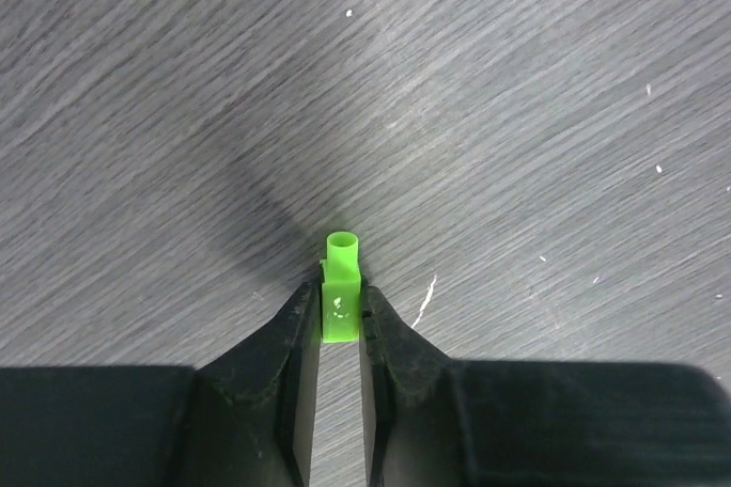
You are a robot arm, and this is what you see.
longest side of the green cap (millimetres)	34
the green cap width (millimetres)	11
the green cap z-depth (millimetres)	136
